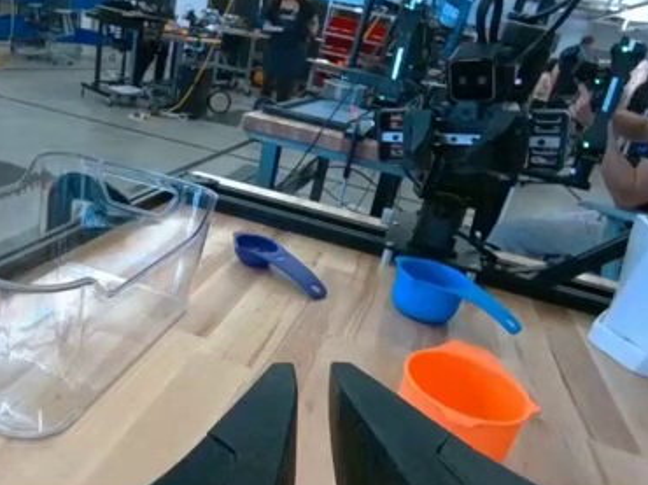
Suppose the lens faces south horizontally: is the basket at (11, 289) more to the west or east of the image centre? -> East
Would cropping away the left half of this picture keep the orange cup in view? -> Yes
A puck slides from the orange cup horizontally toward the right border of the image. Will it go over the image's central vertical line? -> No
